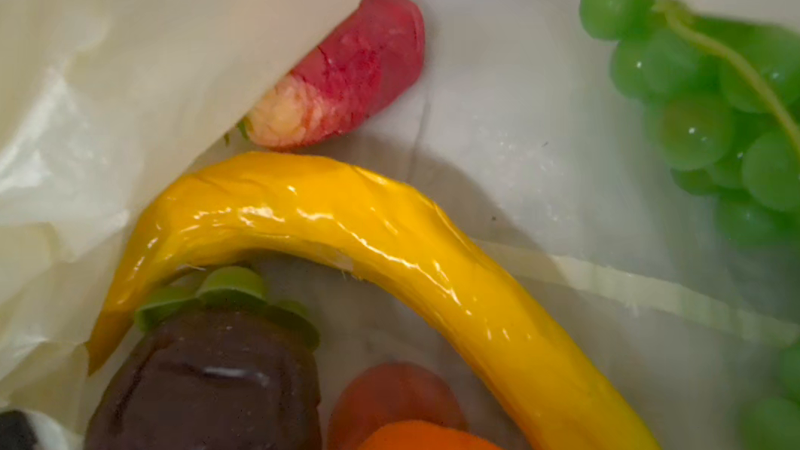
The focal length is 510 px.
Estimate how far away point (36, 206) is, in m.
0.09
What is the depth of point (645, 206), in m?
0.16
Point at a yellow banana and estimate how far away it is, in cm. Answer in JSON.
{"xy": [420, 268], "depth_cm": 13.1}
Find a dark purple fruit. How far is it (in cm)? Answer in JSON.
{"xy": [200, 425], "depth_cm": 10.7}
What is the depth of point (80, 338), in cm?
11.8
